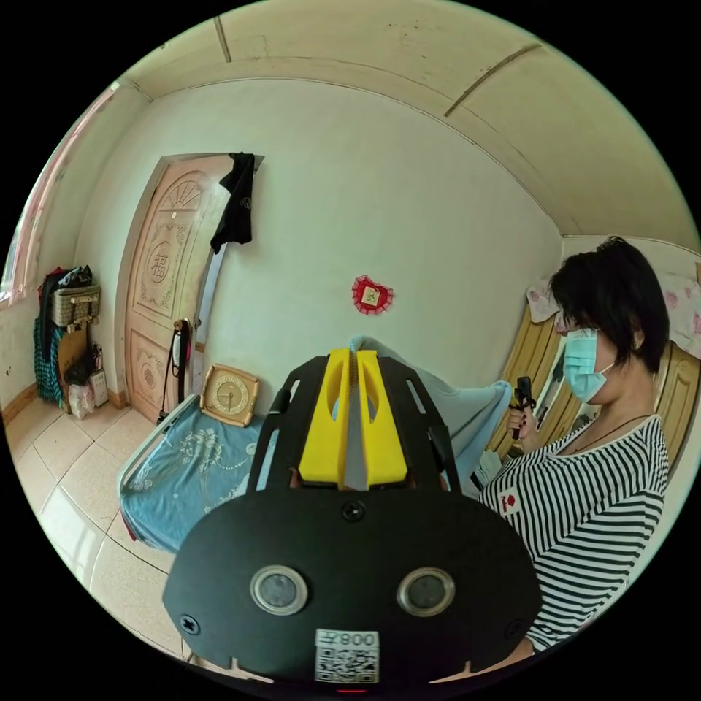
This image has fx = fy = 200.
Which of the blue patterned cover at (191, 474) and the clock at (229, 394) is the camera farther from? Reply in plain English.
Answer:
Seen from the camera, of the blue patterned cover at (191, 474) and the clock at (229, 394) the further one is the clock.
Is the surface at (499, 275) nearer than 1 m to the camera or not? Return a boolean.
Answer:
false
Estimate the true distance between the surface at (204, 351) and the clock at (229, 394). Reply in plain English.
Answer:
The vector from the surface at (204, 351) to the clock at (229, 394) has a length of 0.43 m.
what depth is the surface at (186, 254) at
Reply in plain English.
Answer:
The surface at (186, 254) lies at roughly 1.13 m from the camera.
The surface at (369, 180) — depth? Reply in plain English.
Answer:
From the viewpoint of this photo, the surface at (369, 180) is 1.32 m away.
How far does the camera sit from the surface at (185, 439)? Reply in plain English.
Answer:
From where the picture was taken, the surface at (185, 439) is about 1.10 m away.
